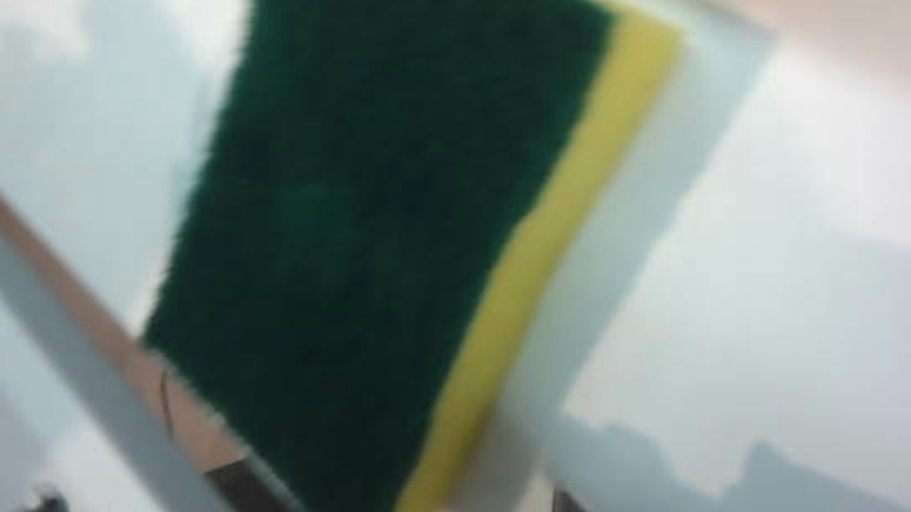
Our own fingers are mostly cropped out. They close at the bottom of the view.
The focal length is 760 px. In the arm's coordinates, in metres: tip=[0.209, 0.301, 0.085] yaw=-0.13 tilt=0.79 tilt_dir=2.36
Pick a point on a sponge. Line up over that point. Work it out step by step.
Sponge: at (392, 275)
Going straight down, the gripper lands at: (493, 406)
Offset right in the image ≈ -0.012 m
Offset up in the image ≈ 0.023 m
Image right, in the arm's axes = (cos(yaw), sin(yaw)) = (cos(-0.13), sin(-0.13)) = (0.992, -0.130)
Image up, in the arm's axes = (-sin(yaw), cos(yaw)) = (0.130, 0.992)
Move = offset right × image right + offset up × image up = -0.012 × (0.992, -0.130) + 0.023 × (0.130, 0.992) = (-0.009, 0.024) m
Goal = tip + move = (0.209, 0.301) + (-0.009, 0.024) = (0.200, 0.325) m
Distance to move = √((-0.009)² + 0.024²) = 0.026 m
Already lined up (within 0.02 m)? 0.026 ≥ 0.02, so no
